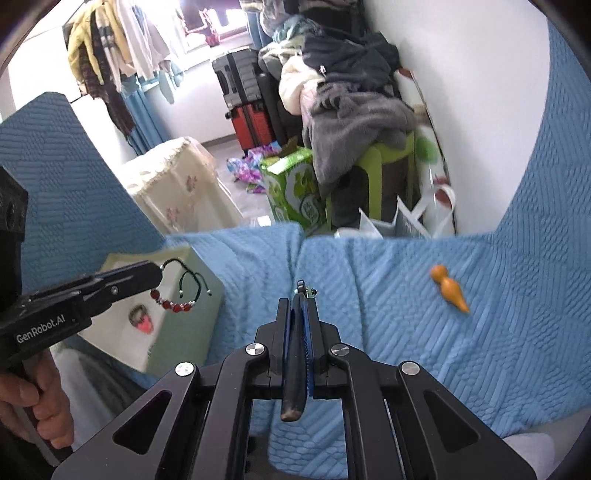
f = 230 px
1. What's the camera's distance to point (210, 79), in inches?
It's roughly 61.7 inches from the lens.
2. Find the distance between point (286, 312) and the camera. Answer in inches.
Depth: 4.1 inches.
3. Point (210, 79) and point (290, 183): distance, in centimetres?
About 172.5 centimetres apart.
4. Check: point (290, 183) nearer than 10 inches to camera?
no
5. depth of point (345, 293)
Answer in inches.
It's 12.2 inches away.
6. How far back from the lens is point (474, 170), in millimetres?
I'd say 423 millimetres.
